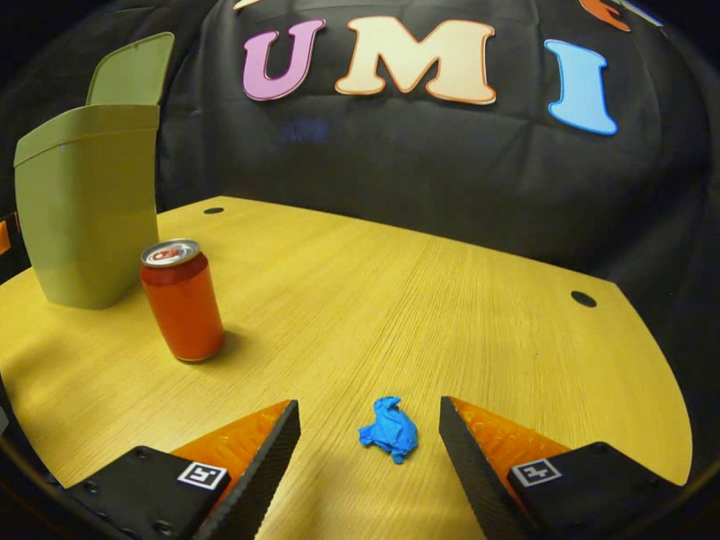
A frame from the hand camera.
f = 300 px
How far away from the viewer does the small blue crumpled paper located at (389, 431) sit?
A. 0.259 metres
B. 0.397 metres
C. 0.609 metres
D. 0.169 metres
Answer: D.
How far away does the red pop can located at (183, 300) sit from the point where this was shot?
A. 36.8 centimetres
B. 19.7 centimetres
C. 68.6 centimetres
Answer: B.
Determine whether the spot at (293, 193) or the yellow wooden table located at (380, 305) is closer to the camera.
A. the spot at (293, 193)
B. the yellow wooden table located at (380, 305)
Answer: B.
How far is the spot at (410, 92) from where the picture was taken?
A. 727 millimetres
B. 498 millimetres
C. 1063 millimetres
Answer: B.
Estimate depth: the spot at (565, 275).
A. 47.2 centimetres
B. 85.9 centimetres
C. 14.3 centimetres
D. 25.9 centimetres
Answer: A.
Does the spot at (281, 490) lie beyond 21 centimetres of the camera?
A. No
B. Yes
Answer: A.
